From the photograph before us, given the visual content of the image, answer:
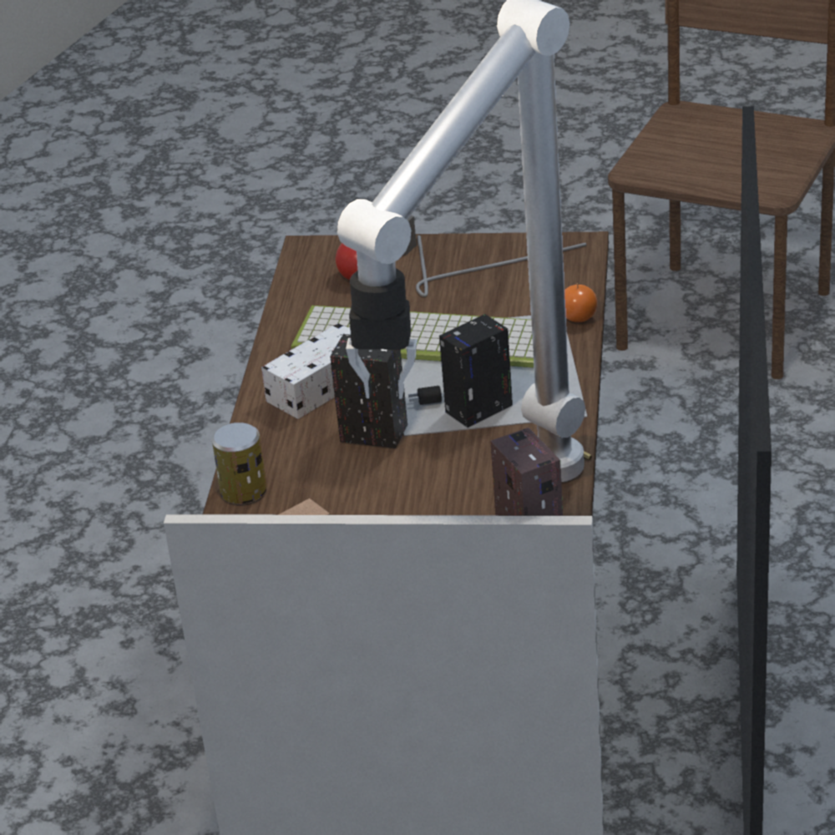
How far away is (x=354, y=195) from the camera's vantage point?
19.078ft

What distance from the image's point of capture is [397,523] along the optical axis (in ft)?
10.181

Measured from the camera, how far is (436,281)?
12.665 ft

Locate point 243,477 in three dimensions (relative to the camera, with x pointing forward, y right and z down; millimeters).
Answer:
(3325, -269, 92)

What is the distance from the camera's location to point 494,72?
2900 millimetres

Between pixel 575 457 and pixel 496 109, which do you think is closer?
pixel 575 457

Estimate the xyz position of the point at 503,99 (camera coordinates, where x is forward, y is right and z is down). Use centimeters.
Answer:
(621.4, 24.7, -91.7)

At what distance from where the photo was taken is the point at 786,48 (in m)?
6.350

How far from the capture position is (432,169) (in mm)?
2875

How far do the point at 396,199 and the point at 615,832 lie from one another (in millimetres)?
1470

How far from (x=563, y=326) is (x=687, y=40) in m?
3.432

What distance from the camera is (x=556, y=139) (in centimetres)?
303.3

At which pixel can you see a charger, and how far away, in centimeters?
(427,395), 352.7 centimeters

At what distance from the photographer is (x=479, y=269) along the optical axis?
3.878 m

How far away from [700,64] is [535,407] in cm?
324.2

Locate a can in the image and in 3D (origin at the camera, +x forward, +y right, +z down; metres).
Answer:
(239,463), at (3.310, -0.274, 0.071)

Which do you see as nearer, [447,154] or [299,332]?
[447,154]

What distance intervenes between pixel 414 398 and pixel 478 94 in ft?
2.498

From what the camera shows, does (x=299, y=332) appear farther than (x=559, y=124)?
No
